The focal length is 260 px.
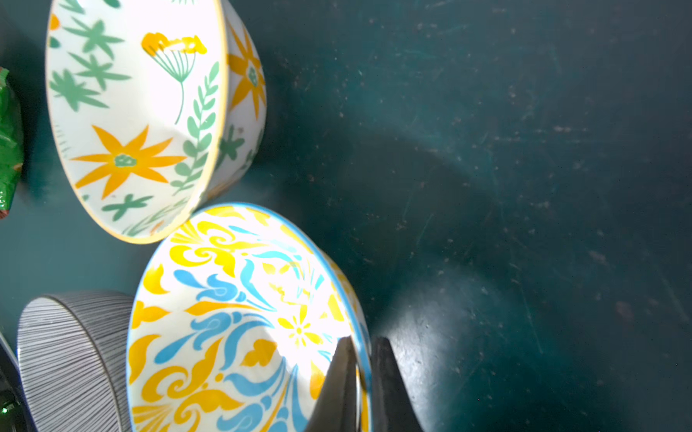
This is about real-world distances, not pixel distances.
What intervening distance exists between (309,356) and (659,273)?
14.8 cm

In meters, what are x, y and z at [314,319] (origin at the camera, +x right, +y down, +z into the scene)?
(-0.015, 0.048, 0.132)

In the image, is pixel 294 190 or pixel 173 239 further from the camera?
pixel 294 190

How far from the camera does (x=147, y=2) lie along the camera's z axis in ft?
0.425

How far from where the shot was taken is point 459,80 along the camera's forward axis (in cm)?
11.1

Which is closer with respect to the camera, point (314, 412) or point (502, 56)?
point (314, 412)

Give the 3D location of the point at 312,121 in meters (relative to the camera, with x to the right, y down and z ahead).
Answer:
(-0.018, -0.049, 0.141)

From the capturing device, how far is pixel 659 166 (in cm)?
8.9

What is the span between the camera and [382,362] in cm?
7.8

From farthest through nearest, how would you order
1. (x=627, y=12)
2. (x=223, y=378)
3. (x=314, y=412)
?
1. (x=223, y=378)
2. (x=627, y=12)
3. (x=314, y=412)

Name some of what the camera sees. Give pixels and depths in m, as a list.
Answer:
- yellow-and-blue bowl (227, 332): 0.136 m

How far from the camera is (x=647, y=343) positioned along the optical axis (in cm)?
9.6

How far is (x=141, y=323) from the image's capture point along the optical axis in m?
0.121

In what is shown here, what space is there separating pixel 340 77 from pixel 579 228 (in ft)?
0.403

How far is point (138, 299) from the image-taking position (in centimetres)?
11.8

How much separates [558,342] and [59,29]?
268 mm

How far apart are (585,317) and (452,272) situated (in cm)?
5.2

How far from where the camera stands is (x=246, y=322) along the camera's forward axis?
14.0 cm
